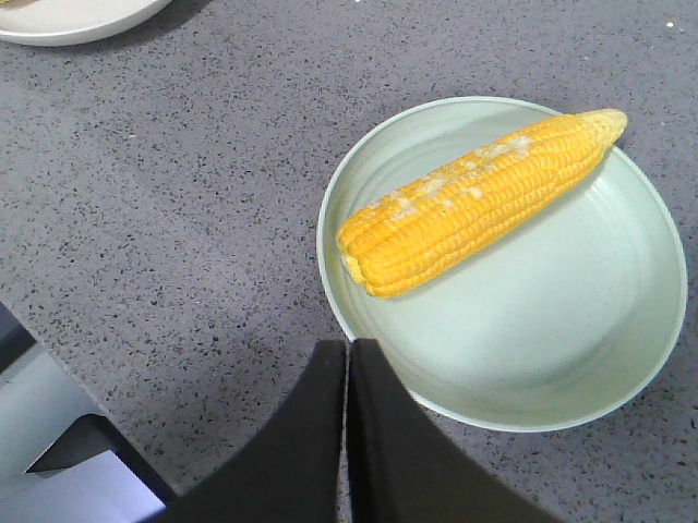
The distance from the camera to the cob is 271 millimetres.
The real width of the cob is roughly 46 millimetres.
